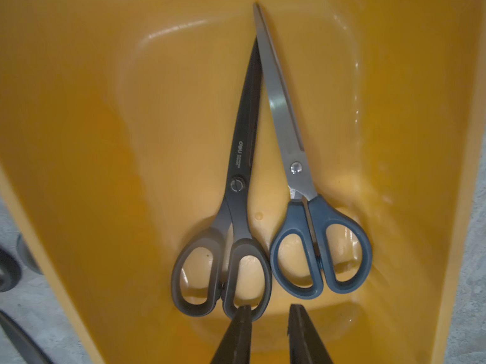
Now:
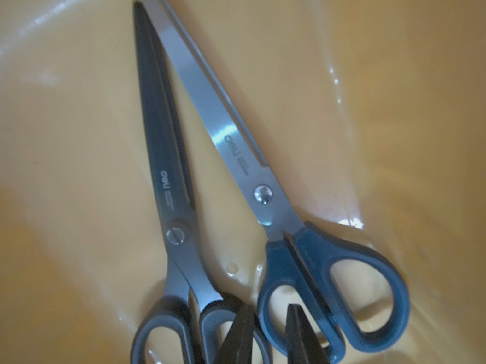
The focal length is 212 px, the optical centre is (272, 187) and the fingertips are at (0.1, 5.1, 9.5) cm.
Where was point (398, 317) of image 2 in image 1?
[362, 271]
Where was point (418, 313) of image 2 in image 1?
[376, 272]
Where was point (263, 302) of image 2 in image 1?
[278, 240]
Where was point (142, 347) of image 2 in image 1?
[184, 259]
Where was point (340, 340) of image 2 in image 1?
[321, 280]
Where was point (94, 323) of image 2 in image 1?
[154, 233]
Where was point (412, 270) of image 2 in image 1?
[377, 241]
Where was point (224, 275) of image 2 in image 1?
[253, 220]
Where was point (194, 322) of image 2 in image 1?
[226, 248]
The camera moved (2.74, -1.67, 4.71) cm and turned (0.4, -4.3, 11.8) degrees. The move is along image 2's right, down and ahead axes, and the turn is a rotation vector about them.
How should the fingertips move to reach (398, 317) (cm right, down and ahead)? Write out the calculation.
Same point in image 1: (362, 271)
Lens distortion: small
Corrected for the turn = (362, 271) rotated by (-0.4, 4.3, -11.8) degrees = (398, 253)
Shift in y = 253 - 317 = -64 px
Pixels from centre = 253 - 187 = 66 px
Depth = (focal length * move down - pixels from centre * move ahead) / shift = (212 * (-1.67) - 66 * 4.71) / (-64) = (-354.04 - 310.86) / (-64) = -664.9 / (-64) = 10.4 cm
Right of the camera: about 6.2 cm
Down from the camera: about 5.9 cm
Offset = (right, down, depth) - fingertips = (6.2, 5.9, 10.4) - (0.1, 5.1, 9.5) = (6.1, 0.8, 0.9) cm
Would the fingertips close on that exact spot? no
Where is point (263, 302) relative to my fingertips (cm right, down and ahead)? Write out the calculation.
Same point in image 1: (278, 240)
Lens distortion: small
Corrected for the turn = (278, 240) rotated by (-0.4, 4.3, -11.8) degrees = (305, 238)
Shift in y = 238 - 302 = -64 px
Pixels from centre = 238 - 187 = 51 px
Depth = (focal length * move down - pixels from centre * move ahead) / shift = (212 * (-1.67) - 51 * 4.71) / (-64) = (-354.04 - 240.21) / (-64) = -594.25 / (-64) = 9.3 cm
Right of the camera: about -0.4 cm
Down from the camera: about 4.7 cm
Offset = (right, down, depth) - fingertips = (-0.4, 4.7, 9.3) - (0.1, 5.1, 9.5) = (-0.5, -0.4, -0.2) cm
Would the fingertips close on that exact spot? yes
